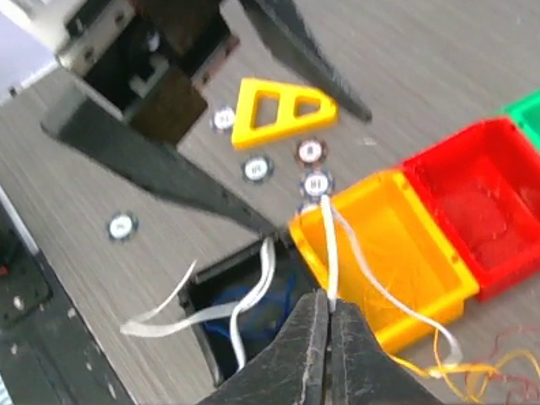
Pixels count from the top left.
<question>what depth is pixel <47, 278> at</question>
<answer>Roughly 28.1 in.</answer>
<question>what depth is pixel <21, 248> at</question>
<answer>Roughly 29.0 in.</answer>
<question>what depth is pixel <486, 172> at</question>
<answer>Roughly 24.6 in.</answer>
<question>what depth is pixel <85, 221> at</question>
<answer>Roughly 29.3 in.</answer>
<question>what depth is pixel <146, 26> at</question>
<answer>Roughly 11.0 in.</answer>
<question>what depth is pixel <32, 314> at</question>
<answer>Roughly 27.2 in.</answer>
